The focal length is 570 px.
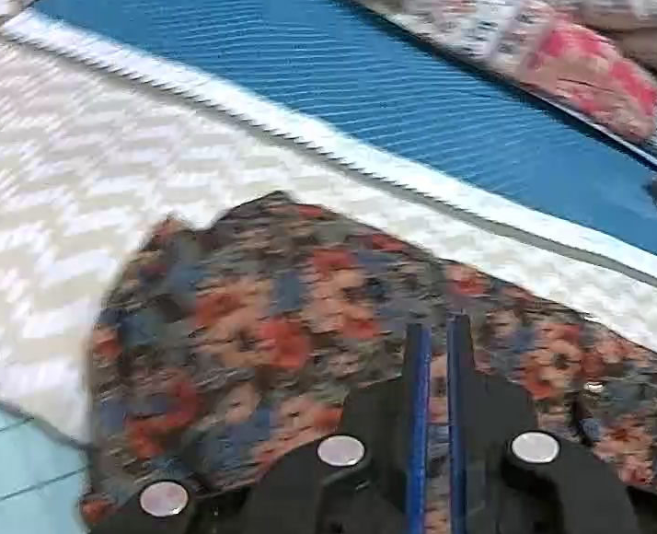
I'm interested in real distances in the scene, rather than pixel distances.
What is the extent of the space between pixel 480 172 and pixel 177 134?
0.963ft

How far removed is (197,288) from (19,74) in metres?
0.26

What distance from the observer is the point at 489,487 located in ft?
0.24

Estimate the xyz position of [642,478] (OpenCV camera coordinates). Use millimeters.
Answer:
(174, 128, 277)

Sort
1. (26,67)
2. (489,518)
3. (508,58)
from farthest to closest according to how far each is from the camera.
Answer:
(508,58), (26,67), (489,518)

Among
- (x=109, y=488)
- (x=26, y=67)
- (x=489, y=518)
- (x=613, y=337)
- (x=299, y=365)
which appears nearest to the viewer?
(x=489, y=518)

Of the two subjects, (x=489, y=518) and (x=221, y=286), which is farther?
(x=221, y=286)

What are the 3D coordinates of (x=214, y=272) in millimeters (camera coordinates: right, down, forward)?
(-50, 3, 246)

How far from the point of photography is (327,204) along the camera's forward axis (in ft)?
1.33

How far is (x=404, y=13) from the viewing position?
2.196 ft

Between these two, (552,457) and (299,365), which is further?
(299,365)

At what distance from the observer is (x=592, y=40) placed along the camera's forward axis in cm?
72.4

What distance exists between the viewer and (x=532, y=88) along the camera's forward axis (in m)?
0.70

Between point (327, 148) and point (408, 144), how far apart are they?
3.80 inches

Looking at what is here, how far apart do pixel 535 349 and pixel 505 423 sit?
0.780 ft

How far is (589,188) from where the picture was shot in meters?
0.61

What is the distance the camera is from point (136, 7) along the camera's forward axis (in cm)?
49.5

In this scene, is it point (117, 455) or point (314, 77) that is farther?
point (314, 77)

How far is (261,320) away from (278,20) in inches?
17.52

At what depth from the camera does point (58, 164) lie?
0.32m

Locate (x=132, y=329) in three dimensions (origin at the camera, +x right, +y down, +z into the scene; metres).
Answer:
(-0.085, 0.028, 0.235)

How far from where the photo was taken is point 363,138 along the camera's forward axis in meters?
0.49

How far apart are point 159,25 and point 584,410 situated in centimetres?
47.4
